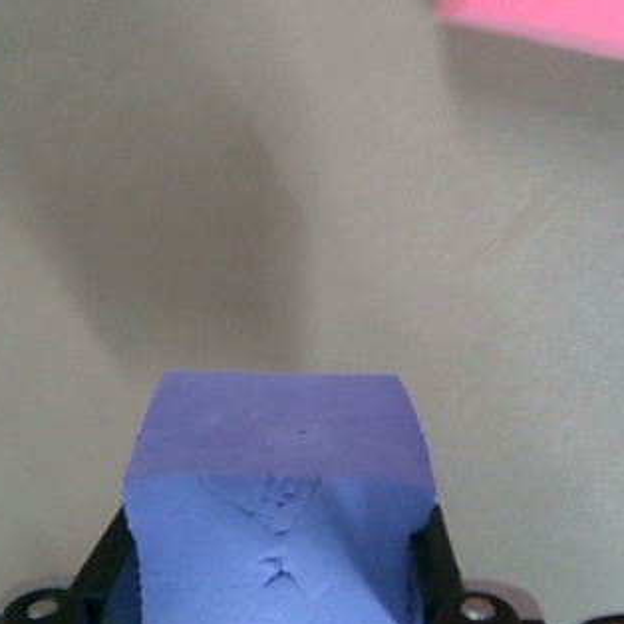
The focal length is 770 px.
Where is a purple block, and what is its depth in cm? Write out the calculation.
Location: (279, 493)
Edges: (139, 559), (409, 562)
Span in pixels = sqrt((409 - 139)**2 + (562 - 559)**2) = 270 px
Real span ~ 4.9 cm
Distance = focal length * real span / span in pixels = 770 * 4.9 / 270 = 14.0 cm
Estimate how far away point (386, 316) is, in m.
0.268
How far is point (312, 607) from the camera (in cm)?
14.0
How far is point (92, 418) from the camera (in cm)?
28.2
